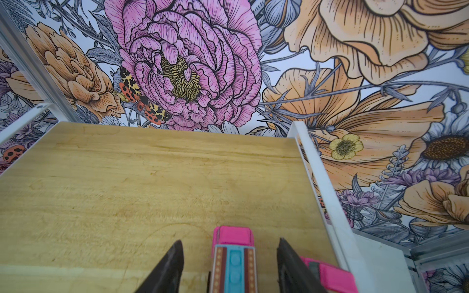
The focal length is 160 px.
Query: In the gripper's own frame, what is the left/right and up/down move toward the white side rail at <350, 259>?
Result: right 3.0 in and down 0.5 in
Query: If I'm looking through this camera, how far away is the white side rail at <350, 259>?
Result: 4.0 in
